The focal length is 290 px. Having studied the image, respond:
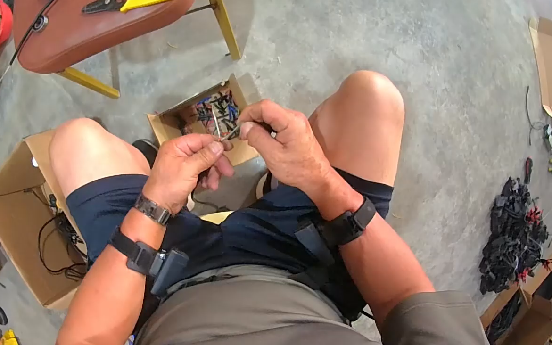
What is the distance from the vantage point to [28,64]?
1.195 feet

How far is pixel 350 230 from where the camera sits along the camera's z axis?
0.347m

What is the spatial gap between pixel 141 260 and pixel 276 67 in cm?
66.4

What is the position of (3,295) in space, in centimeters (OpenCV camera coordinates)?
(-135.5, 64.6, 88.2)

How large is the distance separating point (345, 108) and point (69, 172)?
1.395 feet

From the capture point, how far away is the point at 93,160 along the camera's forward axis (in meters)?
0.368

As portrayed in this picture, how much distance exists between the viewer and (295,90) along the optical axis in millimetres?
820

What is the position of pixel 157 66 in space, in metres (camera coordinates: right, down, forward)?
(-0.352, -0.333, 0.794)

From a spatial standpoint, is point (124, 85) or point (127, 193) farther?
point (124, 85)

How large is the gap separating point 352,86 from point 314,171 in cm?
14.8

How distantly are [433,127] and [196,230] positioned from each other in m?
0.791

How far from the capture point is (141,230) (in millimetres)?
320

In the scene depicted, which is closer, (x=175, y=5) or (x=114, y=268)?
(x=114, y=268)

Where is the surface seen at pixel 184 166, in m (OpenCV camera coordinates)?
(-0.110, -0.007, 0.339)

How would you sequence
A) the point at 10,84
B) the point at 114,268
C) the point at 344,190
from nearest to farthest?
the point at 114,268
the point at 344,190
the point at 10,84

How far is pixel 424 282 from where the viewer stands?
0.331 metres

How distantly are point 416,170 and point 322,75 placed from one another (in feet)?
1.362

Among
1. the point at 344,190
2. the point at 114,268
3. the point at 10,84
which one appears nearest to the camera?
the point at 114,268

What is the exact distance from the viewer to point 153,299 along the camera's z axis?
1.113 feet

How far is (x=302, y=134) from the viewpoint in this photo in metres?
0.331

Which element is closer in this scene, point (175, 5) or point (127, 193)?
point (175, 5)

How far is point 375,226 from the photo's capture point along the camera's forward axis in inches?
13.85

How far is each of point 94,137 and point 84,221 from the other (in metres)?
0.133
